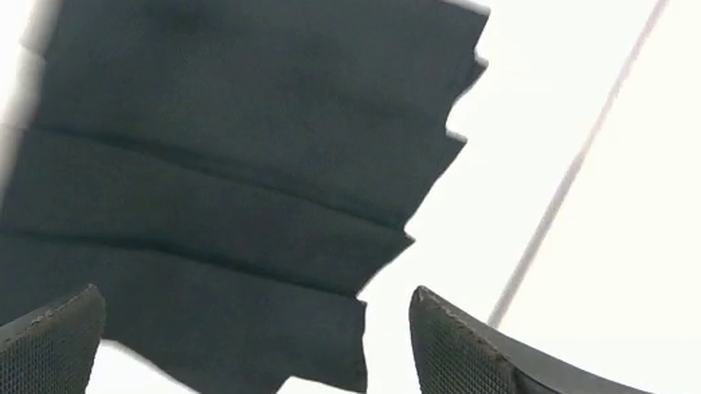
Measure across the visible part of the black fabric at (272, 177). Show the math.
Physical size ≈ 23.2 cm
Edge pixels: (41, 96), (403, 224)
Size in the image = √((403 - 41)² + (224 - 96)²) = 384 px
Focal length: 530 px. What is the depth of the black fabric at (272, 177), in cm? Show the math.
Depth = focal length × physical size / size in the image = 530 × 23.2 / 384 = 32.0 cm
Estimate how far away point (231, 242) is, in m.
0.31
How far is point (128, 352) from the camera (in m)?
0.30
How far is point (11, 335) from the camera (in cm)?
10.4
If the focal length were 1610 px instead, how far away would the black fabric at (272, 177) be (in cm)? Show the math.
Depth = focal length × physical size / size in the image = 1610 × 23.2 / 384 = 97.3 cm
